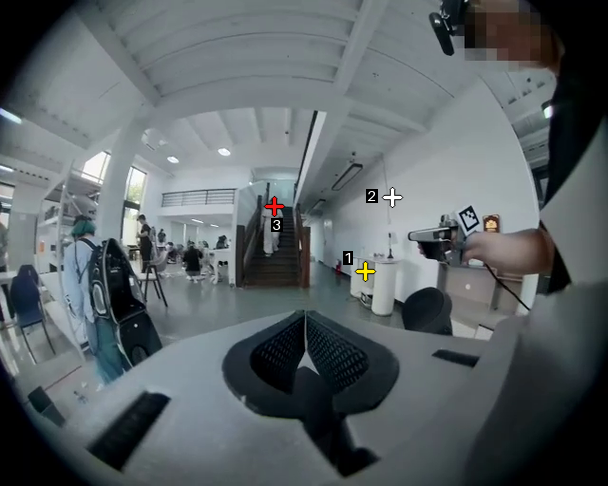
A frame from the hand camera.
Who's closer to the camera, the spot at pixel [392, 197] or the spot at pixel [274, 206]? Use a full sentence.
Of the spot at pixel [392, 197] and the spot at pixel [274, 206], the shallower in depth is the spot at pixel [392, 197].
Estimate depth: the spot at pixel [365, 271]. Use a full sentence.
Judging by eye, the spot at pixel [365, 271] is 2.30 metres from the camera.
